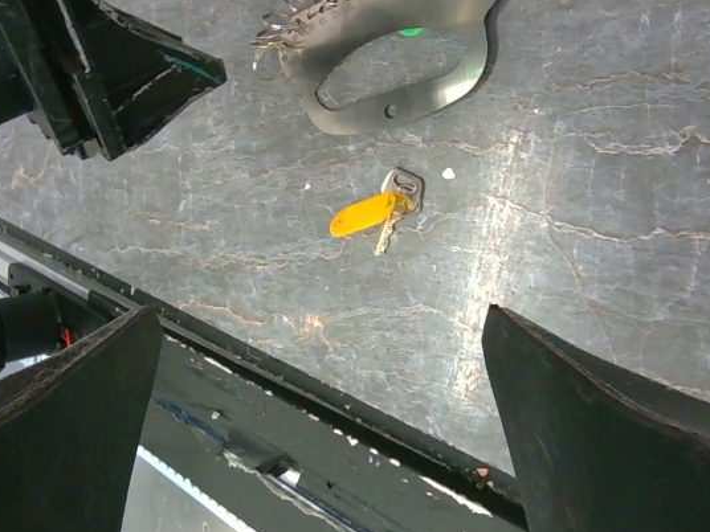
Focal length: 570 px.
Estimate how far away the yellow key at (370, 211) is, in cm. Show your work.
Real span ≈ 5.1 cm
Endpoints: (330, 227), (407, 198)
Span in pixels = √((407 − 330)² + (227 − 198)²) = 82 px
Depth = focal length × real span / span in pixels = 570 × 5.1 / 82 = 35.5 cm
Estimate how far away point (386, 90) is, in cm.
32.6
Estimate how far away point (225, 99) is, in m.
0.405
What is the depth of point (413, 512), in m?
0.345
